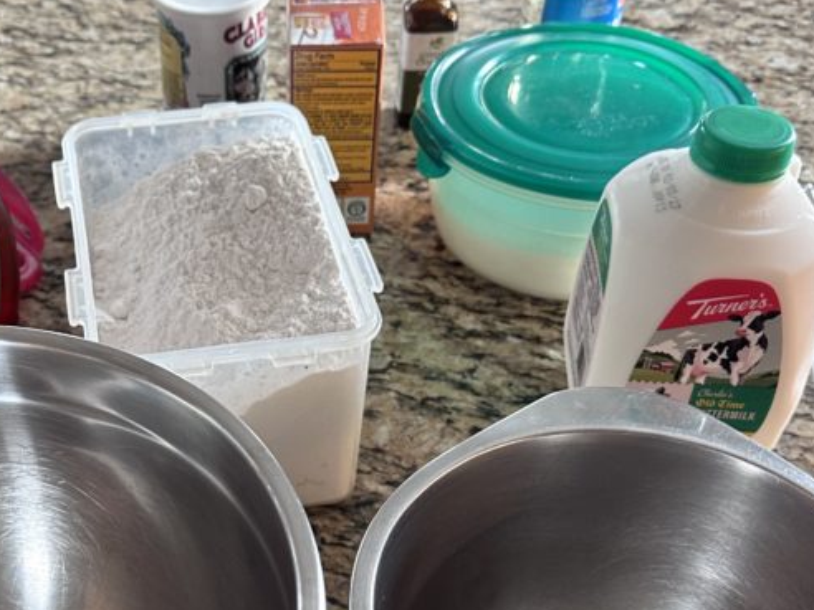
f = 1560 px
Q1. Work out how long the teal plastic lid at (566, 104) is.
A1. 20.8 cm

